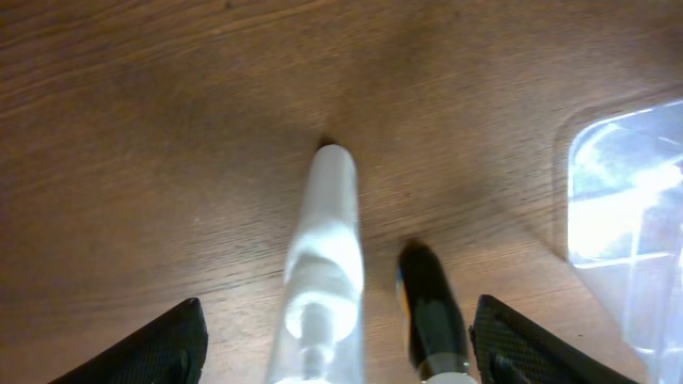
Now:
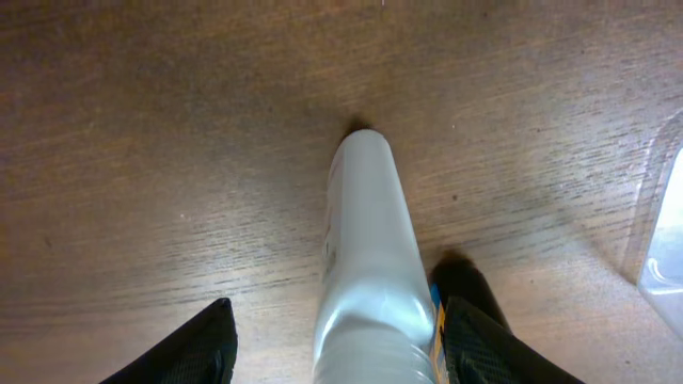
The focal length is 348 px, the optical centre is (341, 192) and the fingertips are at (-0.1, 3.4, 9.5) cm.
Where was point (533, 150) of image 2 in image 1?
[462, 154]
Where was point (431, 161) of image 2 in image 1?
[385, 166]
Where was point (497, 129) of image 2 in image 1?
[432, 139]
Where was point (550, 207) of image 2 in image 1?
[484, 199]
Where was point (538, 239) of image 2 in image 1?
[480, 226]
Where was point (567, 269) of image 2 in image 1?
[509, 251]
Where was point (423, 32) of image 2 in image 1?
[366, 72]
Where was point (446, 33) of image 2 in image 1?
[383, 72]
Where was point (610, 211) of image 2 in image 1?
[533, 200]
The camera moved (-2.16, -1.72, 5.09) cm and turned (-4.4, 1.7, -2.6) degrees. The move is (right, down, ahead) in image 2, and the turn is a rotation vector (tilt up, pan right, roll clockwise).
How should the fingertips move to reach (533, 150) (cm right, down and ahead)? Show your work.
In image 1: (462, 154)
Lens distortion: small
Without the rotation = (462, 154) rotated by (4.4, -1.7, 2.6) degrees = (454, 133)
Parallax in x = 454 - 533 = -79 px
Pixels from centre = 454 - 341 = 113 px
Depth = (focal length × move right - pixels from centre × move ahead) / parallax = (348 × (-2.16) - 113 × 5.09) / (-79) = (-751.68 - 575.17) / (-79) = -1326.85 / (-79) = 16.8 cm
Right of the camera = (x - centre x) × depth / focal length = (533 - 341) × 16.8 / 348 = 9.3 cm
Down from the camera = (y - centre y) × depth / focal length = (150 - 192) × 16.8 / 348 = -2.0 cm
From the fingertips = (right, down, depth) - fingertips = (9.3, -2.0, 16.8) - (-0.1, 3.4, 9.5) = (9.4, -5.4, 7.3) cm
If I closed now, would that point be between the fingertips? no
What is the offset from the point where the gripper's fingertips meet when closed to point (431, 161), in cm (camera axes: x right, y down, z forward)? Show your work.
In image 1: (385, 166)
Lens distortion: small
Without the rotation = (385, 166) rotated by (4.4, -1.7, 2.6) degrees = (377, 141)
Parallax in x = 377 - 431 = -54 px
Pixels from centre = 377 - 341 = 36 px
Depth = (focal length × move right - pixels from centre × move ahead) / parallax = (348 × (-2.16) - 36 × 5.09) / (-54) = (-751.68 - 183.24) / (-54) = -934.92 / (-54) = 17.3 cm
Right of the camera = (x - centre x) × depth / focal length = (431 - 341) × 17.3 / 348 = 4.5 cm
Down from the camera = (y - centre y) × depth / focal length = (161 - 192) × 17.3 / 348 = -1.5 cm
From the fingertips = (right, down, depth) - fingertips = (4.5, -1.5, 17.3) - (-0.1, 3.4, 9.5) = (4.6, -4.9, 7.8) cm
If I closed now, would that point be between the fingertips? no
